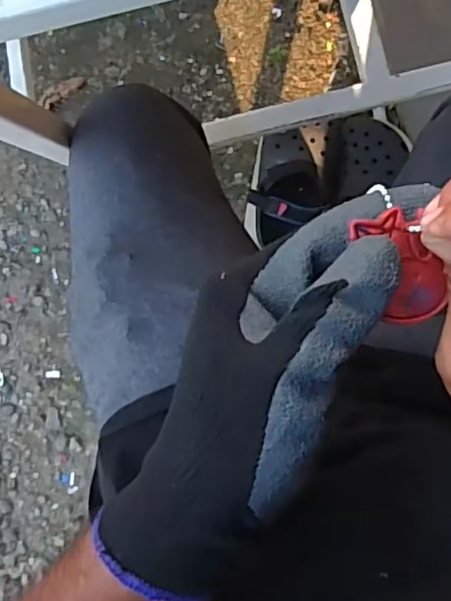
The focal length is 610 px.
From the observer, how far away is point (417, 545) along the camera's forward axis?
32.7cm

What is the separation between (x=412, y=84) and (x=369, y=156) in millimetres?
183

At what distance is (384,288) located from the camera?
0.224 metres

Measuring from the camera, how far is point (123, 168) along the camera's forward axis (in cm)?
54.7

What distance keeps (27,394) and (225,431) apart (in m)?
0.962

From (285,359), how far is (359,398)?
0.750ft

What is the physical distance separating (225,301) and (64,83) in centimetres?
92.9

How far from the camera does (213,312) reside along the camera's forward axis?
0.256 meters

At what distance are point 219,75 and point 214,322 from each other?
881mm

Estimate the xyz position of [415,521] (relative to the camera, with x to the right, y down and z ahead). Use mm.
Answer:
(98, 110, 335)

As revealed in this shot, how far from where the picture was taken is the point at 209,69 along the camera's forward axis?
103.5cm

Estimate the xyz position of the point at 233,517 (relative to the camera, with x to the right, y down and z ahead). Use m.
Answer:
(0.004, 0.081, 0.254)

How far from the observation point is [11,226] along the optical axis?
110.0 centimetres

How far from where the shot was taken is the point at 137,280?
52.1 centimetres

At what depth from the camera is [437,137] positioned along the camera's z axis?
2.060 feet

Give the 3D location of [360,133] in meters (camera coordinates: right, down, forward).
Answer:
(0.219, -0.274, 0.952)

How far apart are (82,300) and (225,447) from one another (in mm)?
316

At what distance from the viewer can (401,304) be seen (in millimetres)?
251
